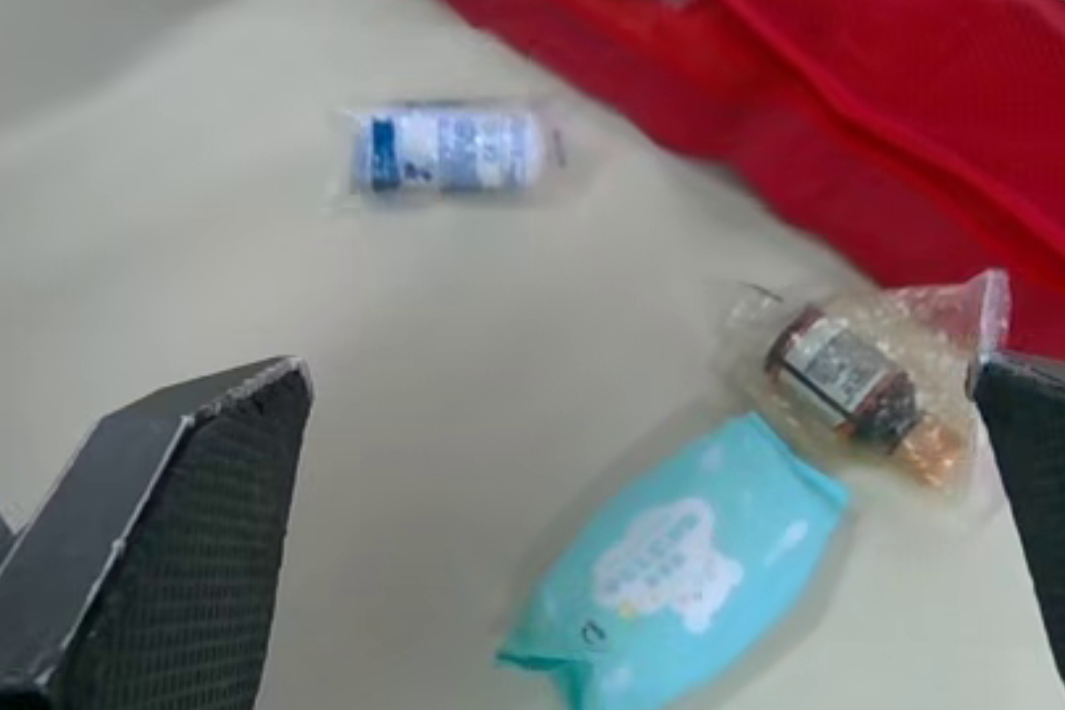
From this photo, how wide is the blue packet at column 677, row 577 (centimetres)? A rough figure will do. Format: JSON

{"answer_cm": 5}

